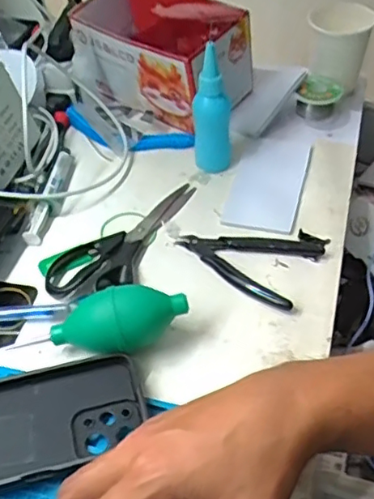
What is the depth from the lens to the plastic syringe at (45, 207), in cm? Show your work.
Edge pixels: (71, 154), (30, 245)
True size across the line of sight ≈ 9.7 cm
Apparent size = √((71 - 30)² + (245 - 154)²) = 100 px
Focal length ≈ 580 px
Depth = focal length · true size / apparent size = 580 · 9.7 / 100 = 56.3 cm
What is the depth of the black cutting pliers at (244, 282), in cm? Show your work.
Edge pixels: (174, 243), (292, 303)
True size across the line of sight ≈ 11.4 cm
Apparent size = √((292 - 174)² + (303 - 243)²) = 132 px
Depth = focal length · true size / apparent size = 580 · 11.4 / 132 = 50.1 cm
